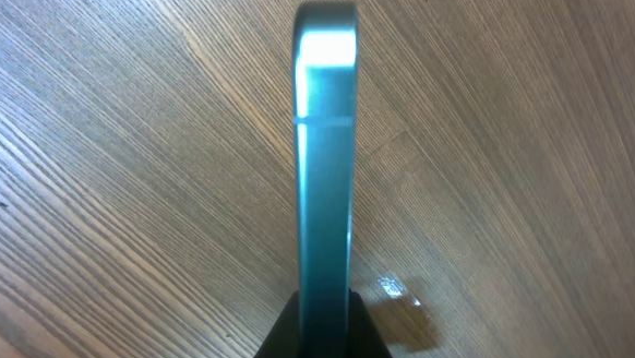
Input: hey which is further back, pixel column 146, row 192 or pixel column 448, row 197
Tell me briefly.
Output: Pixel column 448, row 197, I'd say.
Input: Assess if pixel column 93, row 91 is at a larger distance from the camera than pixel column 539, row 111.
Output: No
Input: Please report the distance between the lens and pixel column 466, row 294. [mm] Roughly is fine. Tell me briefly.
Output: It's about 369 mm away.
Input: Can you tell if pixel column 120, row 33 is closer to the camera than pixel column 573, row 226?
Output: Yes
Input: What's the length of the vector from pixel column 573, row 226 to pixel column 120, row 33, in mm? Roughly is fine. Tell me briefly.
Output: Somewhere around 467 mm.
